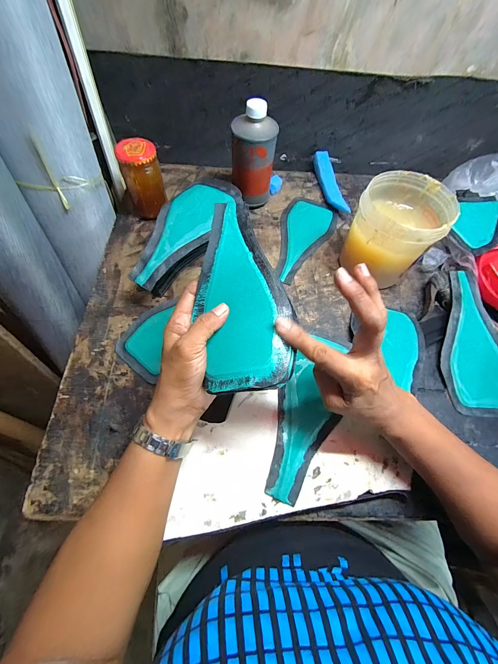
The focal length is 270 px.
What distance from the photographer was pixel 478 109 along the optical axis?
51.0cm

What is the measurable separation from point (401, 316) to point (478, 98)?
1.460 feet

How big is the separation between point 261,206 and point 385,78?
0.957ft

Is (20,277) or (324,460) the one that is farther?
(20,277)

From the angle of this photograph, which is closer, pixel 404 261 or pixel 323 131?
pixel 404 261

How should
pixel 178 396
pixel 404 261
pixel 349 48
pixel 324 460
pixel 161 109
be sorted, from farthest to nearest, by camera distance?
pixel 161 109
pixel 349 48
pixel 404 261
pixel 324 460
pixel 178 396

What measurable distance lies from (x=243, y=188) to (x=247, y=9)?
249 millimetres

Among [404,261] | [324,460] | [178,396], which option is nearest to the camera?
[178,396]

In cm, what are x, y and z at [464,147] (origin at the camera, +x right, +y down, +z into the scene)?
(45.6, -39.2, 57.6)

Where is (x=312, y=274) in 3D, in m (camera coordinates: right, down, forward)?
(0.108, -0.099, 0.462)

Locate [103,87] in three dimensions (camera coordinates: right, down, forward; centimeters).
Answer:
(-27.1, -45.7, 50.8)

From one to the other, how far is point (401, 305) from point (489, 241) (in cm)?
18.7

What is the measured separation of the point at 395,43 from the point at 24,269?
0.693 metres

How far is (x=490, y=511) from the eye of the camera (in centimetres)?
25.4

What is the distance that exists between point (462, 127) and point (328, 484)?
712 millimetres

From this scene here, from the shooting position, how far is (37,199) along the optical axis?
40.7cm

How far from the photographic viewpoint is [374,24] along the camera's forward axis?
42.4 centimetres

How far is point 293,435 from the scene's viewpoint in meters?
0.316

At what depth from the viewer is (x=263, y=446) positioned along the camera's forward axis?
31.3 centimetres

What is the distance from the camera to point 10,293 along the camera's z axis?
43.8cm

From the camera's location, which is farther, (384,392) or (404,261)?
(404,261)

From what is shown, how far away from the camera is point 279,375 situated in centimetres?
22.6

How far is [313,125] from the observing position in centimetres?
54.4
